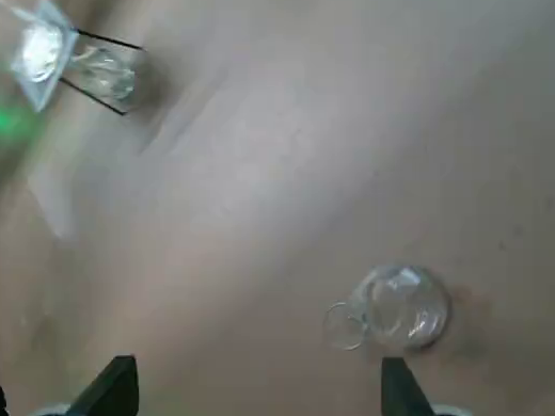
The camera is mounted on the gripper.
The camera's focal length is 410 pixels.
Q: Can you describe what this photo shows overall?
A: It is a blurry view of a brownish-grey surface with a clear, rounded glass object lying at the lower right. At the upper left there is another clear glass object between dark, thin rods, next to a pale square piece and a green glow. Two dark gripper fingers poke in from the bottom edge.
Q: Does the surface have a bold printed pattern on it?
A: No, it looks mostly plain, with soft, blurry patches of light and shade.
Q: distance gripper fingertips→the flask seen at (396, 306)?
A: 30.5 cm
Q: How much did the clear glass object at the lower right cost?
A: The photo doesn't show its price, so I can't tell.
